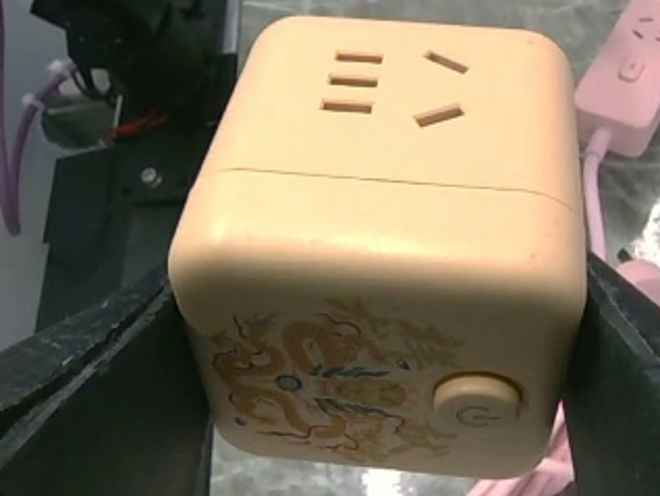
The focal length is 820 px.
Quick check: width of the tan socket cube @ (380,250)? Tell me briefly.
2.1 inches wide.
How far from the camera would you say the tan socket cube @ (380,250) is? Answer in a sentence.
The camera is 4.1 inches from the tan socket cube @ (380,250).
What's the camera depth reading for the long pale-pink power strip @ (623,94)? Answer in a sentence.
The depth is 16.8 inches.
I'm wondering how far the tan socket cube @ (380,250) is from the long pale-pink power strip @ (623,94). Tell me briefly.
Looks like 13.6 inches.
